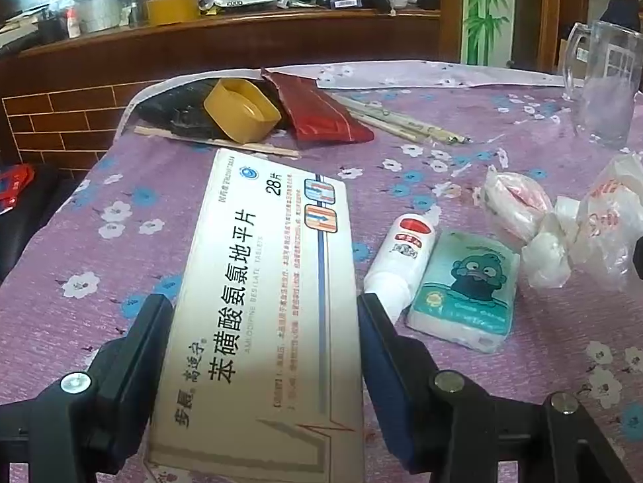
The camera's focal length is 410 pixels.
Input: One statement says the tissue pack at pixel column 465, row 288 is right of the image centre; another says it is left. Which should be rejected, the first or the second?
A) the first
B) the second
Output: B)
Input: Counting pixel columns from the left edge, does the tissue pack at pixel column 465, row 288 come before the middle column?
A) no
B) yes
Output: A)
